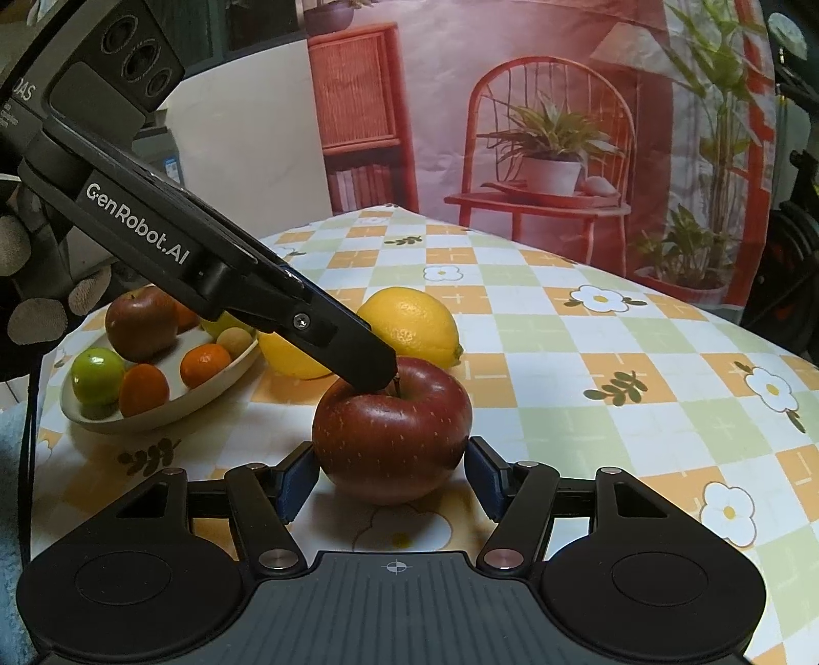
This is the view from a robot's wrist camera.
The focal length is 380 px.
To make the apple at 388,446 as far from the camera as the green fruit at 98,370, which way would the apple need to move, away from the camera or toward the camera?
Options: away from the camera | toward the camera
away from the camera
Numbering the items starting from the image's left edge, which gets number 1, the apple or the green fruit at 98,370?
Options: the apple | the green fruit
the green fruit
Imagine walking toward the camera from a point far beyond both objects along its line of sight. Which would you reach second, the apple or the green fruit at 98,370?
Options: the green fruit | the apple
the apple
If the green fruit at 98,370 stays put and the apple is nudged sideways toward it, is the apple nudged left or right?
Options: left | right
left
